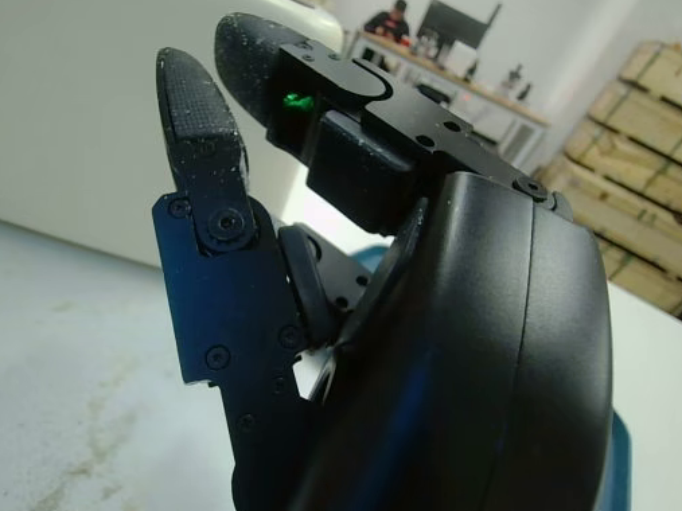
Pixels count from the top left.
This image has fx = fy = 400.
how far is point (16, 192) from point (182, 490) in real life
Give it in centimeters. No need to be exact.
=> Straight line: 13 cm.
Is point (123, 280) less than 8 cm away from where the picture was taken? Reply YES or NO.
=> NO
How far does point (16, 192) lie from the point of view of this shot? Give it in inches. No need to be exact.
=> The depth is 6 in.
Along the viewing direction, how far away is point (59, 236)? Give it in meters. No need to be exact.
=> Roughly 0.16 m from the viewpoint.
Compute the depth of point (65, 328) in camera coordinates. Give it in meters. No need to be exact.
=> About 0.13 m from the camera.
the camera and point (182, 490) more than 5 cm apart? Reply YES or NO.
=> YES
